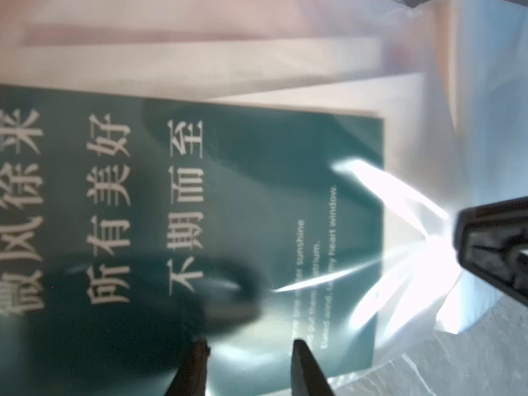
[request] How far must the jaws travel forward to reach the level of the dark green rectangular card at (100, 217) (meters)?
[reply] 0.015 m
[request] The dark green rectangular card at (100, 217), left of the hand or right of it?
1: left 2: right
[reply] 1
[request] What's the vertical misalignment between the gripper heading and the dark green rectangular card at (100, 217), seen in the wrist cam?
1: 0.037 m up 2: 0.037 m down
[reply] 1
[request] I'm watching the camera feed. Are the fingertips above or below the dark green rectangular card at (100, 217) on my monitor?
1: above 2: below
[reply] 2
